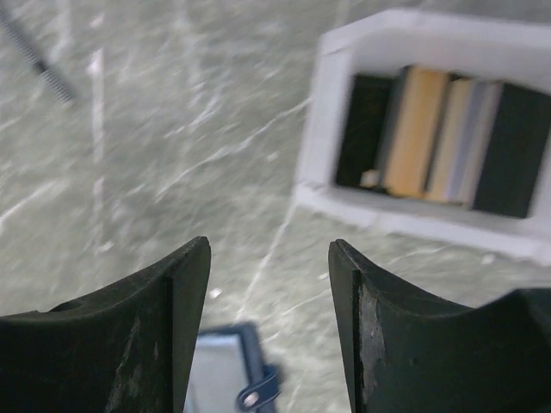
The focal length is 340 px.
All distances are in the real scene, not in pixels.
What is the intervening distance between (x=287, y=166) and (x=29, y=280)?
28.3cm

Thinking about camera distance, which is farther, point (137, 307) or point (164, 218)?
point (164, 218)

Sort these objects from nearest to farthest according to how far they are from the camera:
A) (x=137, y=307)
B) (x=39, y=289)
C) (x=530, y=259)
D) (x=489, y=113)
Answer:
(x=137, y=307) < (x=489, y=113) < (x=530, y=259) < (x=39, y=289)

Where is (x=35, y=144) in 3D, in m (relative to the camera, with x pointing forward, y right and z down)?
(0.316, -0.233, -0.057)

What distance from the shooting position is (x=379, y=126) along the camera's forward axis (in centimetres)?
25.7

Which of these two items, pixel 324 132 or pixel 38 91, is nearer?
pixel 324 132

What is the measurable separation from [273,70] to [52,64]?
0.675ft

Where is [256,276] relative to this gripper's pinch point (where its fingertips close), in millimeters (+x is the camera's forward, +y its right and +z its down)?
(145, -19, 46)

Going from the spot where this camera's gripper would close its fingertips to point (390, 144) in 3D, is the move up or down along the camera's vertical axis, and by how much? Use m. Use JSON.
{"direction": "up", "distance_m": 0.060}

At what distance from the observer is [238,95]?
281 mm

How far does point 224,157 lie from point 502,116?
8.21 inches

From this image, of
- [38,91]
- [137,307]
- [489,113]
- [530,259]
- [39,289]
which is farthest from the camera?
[39,289]

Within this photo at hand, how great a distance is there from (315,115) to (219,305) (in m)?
0.183

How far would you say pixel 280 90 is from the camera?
10.81 inches

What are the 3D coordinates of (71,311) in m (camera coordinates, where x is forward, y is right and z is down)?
(0.069, -0.043, 0.022)

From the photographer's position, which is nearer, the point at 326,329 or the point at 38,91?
the point at 326,329

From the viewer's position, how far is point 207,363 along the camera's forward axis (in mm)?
298

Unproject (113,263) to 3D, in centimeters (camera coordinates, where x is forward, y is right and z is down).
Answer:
(31.6, -15.9, 5.6)

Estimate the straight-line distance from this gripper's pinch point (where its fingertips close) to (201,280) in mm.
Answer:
35

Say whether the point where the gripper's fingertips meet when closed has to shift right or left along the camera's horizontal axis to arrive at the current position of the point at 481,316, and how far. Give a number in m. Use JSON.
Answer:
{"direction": "right", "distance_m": 0.028}

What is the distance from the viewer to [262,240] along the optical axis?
0.290 meters

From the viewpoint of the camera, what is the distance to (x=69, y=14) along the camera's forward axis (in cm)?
29.7

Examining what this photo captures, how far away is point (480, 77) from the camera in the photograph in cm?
22.7

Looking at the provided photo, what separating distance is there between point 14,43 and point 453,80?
37.8 cm

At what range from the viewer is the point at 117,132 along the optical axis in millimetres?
301

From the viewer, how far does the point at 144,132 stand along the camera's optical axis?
11.70 inches

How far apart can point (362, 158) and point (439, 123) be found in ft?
0.191
